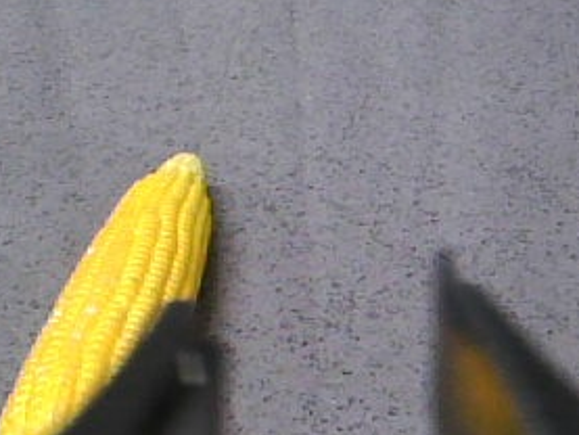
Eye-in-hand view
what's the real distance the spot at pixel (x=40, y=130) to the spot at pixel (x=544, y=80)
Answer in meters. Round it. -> 0.28 meters
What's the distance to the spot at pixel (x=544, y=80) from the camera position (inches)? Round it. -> 22 inches
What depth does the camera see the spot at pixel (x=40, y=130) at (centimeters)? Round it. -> 55 centimeters
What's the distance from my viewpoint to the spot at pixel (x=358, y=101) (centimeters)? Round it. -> 56 centimeters
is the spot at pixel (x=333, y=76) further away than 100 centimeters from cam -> no
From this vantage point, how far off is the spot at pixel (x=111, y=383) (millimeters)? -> 96 millimeters
